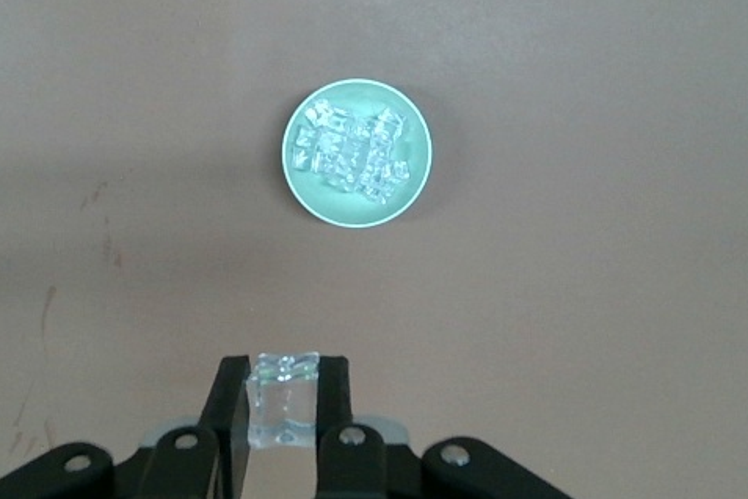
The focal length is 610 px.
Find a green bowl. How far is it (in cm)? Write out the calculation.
Position in the image: (300, 187)
Edge pixels: (303, 206), (410, 100)
Size in pixels = sqrt((410 - 303)^2 + (206 - 100)^2) = 151 px
Physical size ≈ 13.6 cm
Distance = focal length * physical size / size in pixels = 610 * 13.6 / 151 = 54.9 cm
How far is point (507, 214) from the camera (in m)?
0.605
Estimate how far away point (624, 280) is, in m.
0.614
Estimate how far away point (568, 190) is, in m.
0.601
